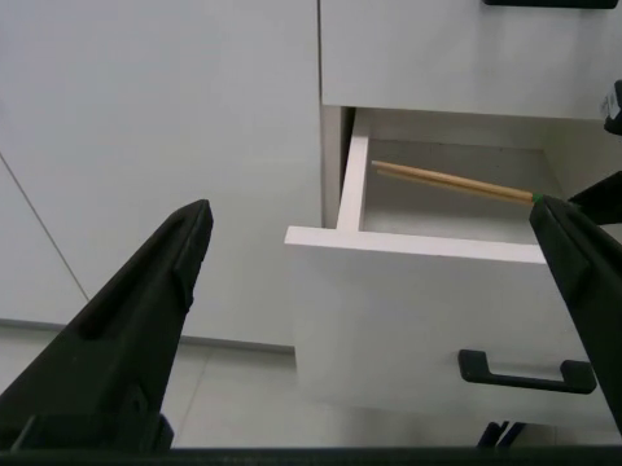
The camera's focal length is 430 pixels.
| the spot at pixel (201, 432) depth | 687 millimetres |
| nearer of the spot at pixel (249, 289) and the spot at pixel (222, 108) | the spot at pixel (222, 108) |
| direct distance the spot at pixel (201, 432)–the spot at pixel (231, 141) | 482 millimetres |
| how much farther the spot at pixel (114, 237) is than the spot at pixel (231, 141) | 122 millimetres |
